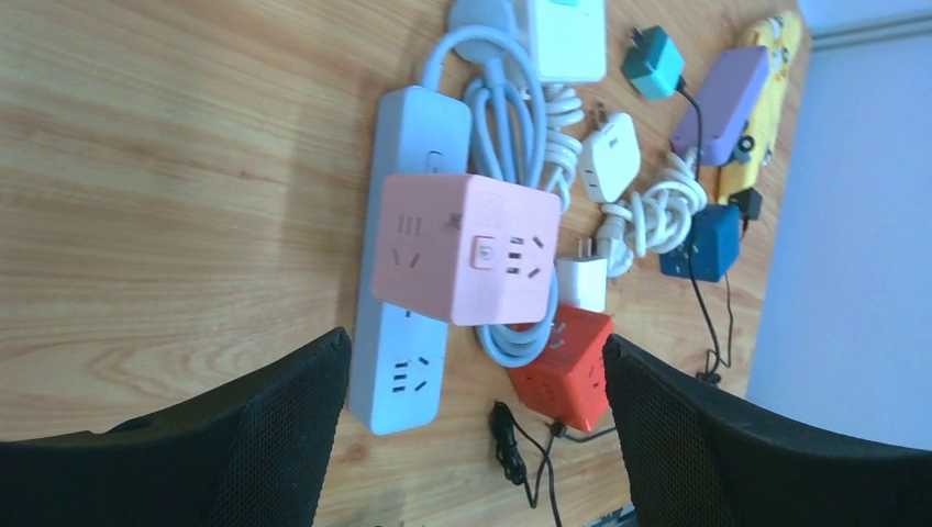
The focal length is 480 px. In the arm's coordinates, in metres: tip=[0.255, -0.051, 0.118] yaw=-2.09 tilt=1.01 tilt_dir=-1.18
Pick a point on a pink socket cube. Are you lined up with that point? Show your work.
Pink socket cube: pixel (467, 225)
Spot straight below the gripper: (312, 279)
Offset right in the picture ~ 0.022 m
Offset up in the picture ~ 0.030 m
Picture right, in the arm's axes = (cos(yaw), sin(yaw)) = (cos(-2.09), sin(-2.09)) = (-0.496, -0.868)
Picture up, in the arm's axes = (-sin(yaw), cos(yaw)) = (0.868, -0.496)
Move = offset right * picture right + offset up * picture up = 0.022 * (-0.496, -0.868) + 0.030 * (0.868, -0.496) = (0.015, -0.034) m
Target = tip + move = (0.255, -0.051) + (0.015, -0.034) = (0.270, -0.085) m
Length of the move = sqrt(0.015**2 + (-0.034)**2) = 0.037 m
Lined up (within 0.02 m)? 0.037 >= 0.02, so no
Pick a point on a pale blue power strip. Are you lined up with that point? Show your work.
Pale blue power strip: pixel (425, 120)
Spot straight below the gripper: (312, 279)
Offset right in the picture ~ 0.047 m
Offset up in the picture ~ 0.077 m
Picture right, in the arm's axes = (cos(yaw), sin(yaw)) = (cos(-2.09), sin(-2.09)) = (-0.496, -0.868)
Picture up, in the arm's axes = (-sin(yaw), cos(yaw)) = (0.868, -0.496)
Move = offset right * picture right + offset up * picture up = 0.047 * (-0.496, -0.868) + 0.077 * (0.868, -0.496) = (0.044, -0.079) m
Target = tip + move = (0.255, -0.051) + (0.044, -0.079) = (0.299, -0.130) m
Length of the move = sqrt(0.044**2 + (-0.079)**2) = 0.090 m
Lined up (within 0.02 m)? 0.090 >= 0.02, so no
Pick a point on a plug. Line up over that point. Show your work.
Plug: pixel (610, 159)
Spot straight below the gripper: (312, 279)
Offset right in the picture ~ 0.240 m
Offset up in the picture ~ 0.072 m
Picture right, in the arm's axes = (cos(yaw), sin(yaw)) = (cos(-2.09), sin(-2.09)) = (-0.496, -0.868)
Picture up, in the arm's axes = (-sin(yaw), cos(yaw)) = (0.868, -0.496)
Move = offset right * picture right + offset up * picture up = 0.240 * (-0.496, -0.868) + 0.072 * (0.868, -0.496) = (-0.057, -0.244) m
Target = tip + move = (0.255, -0.051) + (-0.057, -0.244) = (0.198, -0.295) m
Length of the move = sqrt((-0.057)**2 + (-0.244)**2) = 0.251 m
Lined up before moving (within 0.02 m)? 0.251 >= 0.02, so no
